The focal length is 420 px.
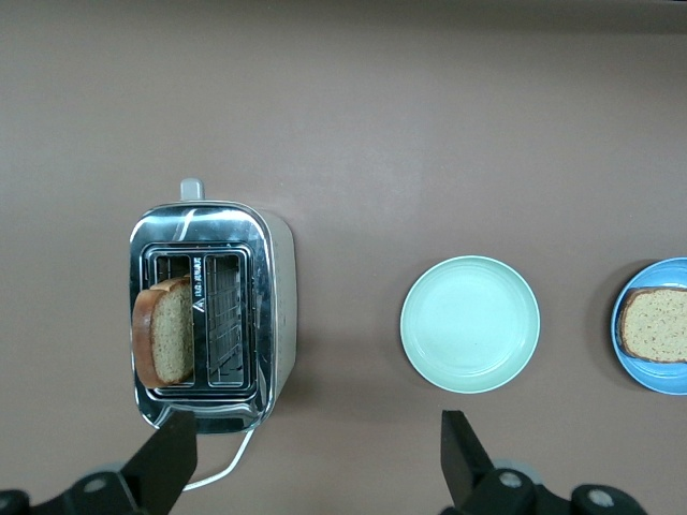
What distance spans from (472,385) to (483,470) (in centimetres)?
52.2

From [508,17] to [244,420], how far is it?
0.628 m

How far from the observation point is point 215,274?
456 mm

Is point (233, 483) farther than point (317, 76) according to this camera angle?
Yes

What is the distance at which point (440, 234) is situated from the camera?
60.1 centimetres

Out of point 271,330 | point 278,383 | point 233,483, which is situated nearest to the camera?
point 271,330

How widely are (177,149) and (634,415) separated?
0.778 metres

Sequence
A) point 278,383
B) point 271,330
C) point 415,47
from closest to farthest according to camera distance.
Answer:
point 271,330 → point 278,383 → point 415,47

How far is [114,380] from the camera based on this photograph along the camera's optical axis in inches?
24.52

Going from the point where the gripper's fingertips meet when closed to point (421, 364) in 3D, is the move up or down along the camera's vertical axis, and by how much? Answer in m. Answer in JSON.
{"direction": "down", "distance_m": 0.084}

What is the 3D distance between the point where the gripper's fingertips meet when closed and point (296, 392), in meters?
0.477

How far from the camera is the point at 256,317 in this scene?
0.430 metres

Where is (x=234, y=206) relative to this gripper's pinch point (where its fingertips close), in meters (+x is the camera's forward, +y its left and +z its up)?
(0.261, 0.105, 0.120)

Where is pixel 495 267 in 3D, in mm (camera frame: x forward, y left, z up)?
(590, -211, -7)

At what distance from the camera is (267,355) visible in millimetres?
435

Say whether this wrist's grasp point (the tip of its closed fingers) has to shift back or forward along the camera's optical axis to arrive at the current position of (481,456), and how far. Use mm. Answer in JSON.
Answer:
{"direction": "back", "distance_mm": 47}

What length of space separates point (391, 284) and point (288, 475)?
0.330 meters

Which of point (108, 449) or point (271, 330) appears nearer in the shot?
point (271, 330)

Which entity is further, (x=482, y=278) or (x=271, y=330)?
(x=482, y=278)

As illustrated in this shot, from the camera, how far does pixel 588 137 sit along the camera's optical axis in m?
0.589

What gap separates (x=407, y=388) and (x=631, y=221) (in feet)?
1.330

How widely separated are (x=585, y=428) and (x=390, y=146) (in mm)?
507

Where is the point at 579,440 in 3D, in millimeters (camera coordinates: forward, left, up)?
(615, -346, -266)

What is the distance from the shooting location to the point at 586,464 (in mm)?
617

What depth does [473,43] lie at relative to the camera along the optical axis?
58.4cm

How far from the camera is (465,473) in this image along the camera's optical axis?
11.8 centimetres

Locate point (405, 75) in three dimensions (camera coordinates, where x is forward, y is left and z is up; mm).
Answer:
(588, -83, 266)
